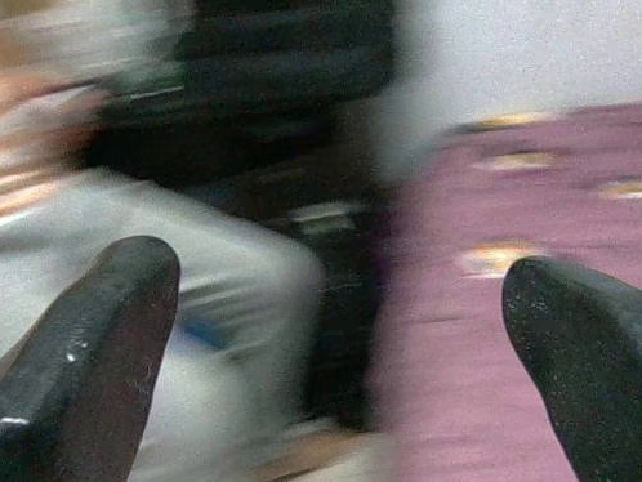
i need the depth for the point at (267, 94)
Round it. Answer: 95 centimetres
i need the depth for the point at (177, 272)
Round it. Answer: 10 centimetres
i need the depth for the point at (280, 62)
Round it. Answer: 93 centimetres
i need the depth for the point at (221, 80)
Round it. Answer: 97 centimetres
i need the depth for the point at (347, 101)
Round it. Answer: 93 centimetres
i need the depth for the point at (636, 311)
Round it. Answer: 7 centimetres
